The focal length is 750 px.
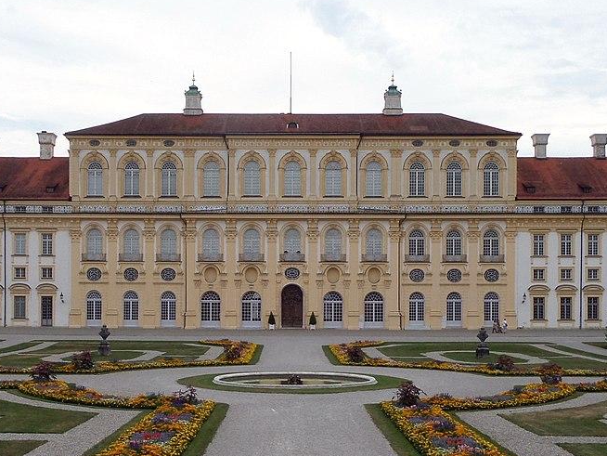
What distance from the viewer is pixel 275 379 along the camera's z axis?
2921 centimetres

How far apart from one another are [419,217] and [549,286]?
12.8 meters

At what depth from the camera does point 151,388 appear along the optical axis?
25.6 metres

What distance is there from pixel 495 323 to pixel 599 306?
30.7 feet

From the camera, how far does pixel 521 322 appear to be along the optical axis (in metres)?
64.1

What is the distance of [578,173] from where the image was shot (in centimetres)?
6874

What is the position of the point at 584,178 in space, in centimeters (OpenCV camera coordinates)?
(2498, -423, 6812)

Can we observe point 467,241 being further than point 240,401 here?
Yes

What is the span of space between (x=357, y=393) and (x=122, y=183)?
45.2 meters

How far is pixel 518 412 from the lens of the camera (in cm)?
2150

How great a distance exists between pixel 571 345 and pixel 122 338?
97.0 feet

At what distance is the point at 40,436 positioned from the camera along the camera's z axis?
56.7ft

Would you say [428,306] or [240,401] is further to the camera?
[428,306]

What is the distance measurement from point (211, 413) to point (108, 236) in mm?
46363

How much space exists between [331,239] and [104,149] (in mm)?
21057

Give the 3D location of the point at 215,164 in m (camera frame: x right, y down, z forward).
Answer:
(-7.57, -5.32, 65.12)

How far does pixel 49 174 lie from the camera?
68.0m

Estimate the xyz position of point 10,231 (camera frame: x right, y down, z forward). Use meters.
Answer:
(-25.46, 0.37, 64.62)

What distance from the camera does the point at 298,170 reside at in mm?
65065

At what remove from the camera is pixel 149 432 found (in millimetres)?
16565
